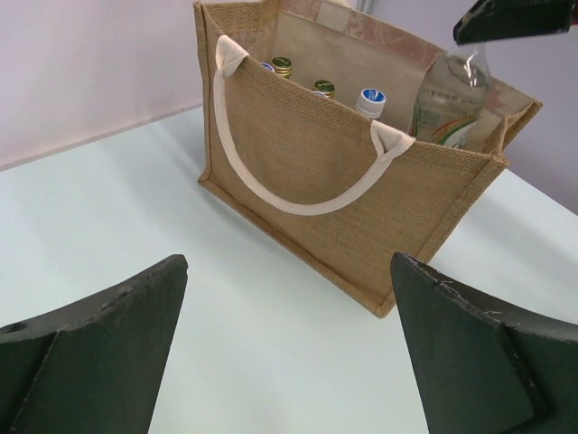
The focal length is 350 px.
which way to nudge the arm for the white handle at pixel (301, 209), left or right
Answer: right
